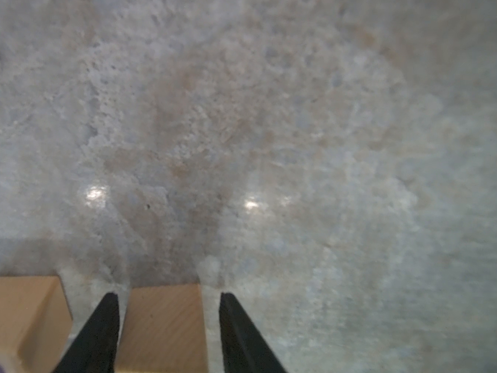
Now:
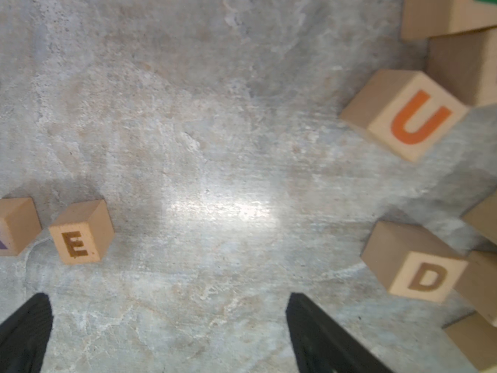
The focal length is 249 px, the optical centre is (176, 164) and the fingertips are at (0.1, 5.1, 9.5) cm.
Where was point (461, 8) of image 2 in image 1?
out of view
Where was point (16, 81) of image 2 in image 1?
[42, 55]
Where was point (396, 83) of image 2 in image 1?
out of view
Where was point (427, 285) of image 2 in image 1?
out of view
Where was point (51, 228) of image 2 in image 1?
out of view
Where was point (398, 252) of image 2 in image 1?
out of view
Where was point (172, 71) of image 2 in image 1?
[421, 53]
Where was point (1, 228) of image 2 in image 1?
[8, 365]
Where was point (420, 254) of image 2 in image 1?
out of view
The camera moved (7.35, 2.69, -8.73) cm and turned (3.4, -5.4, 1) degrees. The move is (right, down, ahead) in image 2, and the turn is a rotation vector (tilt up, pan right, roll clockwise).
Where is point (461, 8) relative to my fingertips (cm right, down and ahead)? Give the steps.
Same point in image 1: out of view, so can't triangulate
Depth ≈ 9.8 cm
Right of the camera ≈ 11.3 cm
Down from the camera ≈ -5.8 cm
From the fingertips = (right, down, depth) - fingertips = (11.3, -5.8, 9.8) - (0.1, 5.1, 9.5) = (11.2, -10.9, 0.3) cm
Between the fingers? no
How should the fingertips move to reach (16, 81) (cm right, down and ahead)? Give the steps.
Same point in image 1: (42, 55)
Lens distortion: small
Without the rotation = (42, 55) rotated by (-3.4, 5.4, -1) degrees = (72, 78)
Disparity in x = 72 - 16 = 56 px
Pixels from centre = 72 - 176 = -104 px
Depth = (focal length × move right - pixels from centre × move ahead) / disparity = (249 × 7.35 - (-104) × (-8.73)) / 56 = (1830.15 - 907.92) / 56 = 922.23 / 56 = 16.5 cm
Right of the camera ≈ -10.6 cm
Down from the camera ≈ -5.2 cm
From the fingertips = (right, down, depth) - fingertips = (-10.6, -5.2, 16.5) - (0.1, 5.1, 9.5) = (-10.7, -10.3, 7.0) cm
Between the fingers? no
